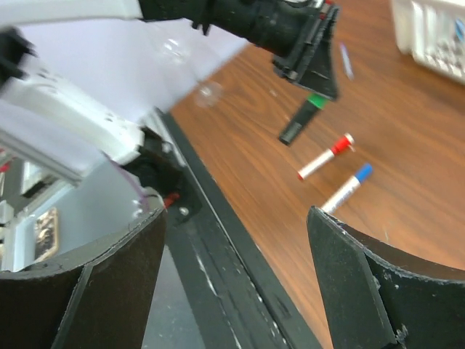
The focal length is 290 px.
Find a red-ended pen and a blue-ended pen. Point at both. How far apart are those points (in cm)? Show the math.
Red-ended pen: pixel (344, 143), depth ≈ 47.9 cm
Blue-ended pen: pixel (346, 190), depth ≈ 44.4 cm
Gap across the image ≈ 7.9 cm
Depth gap = 47.9 - 44.4 = 3.5 cm
Total distance = √(gap across the image² + depth gap²) = √(7.9² + 3.5²) = 8.6 cm
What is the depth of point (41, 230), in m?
0.756
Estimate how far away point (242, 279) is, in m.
0.457
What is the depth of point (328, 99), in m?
0.404
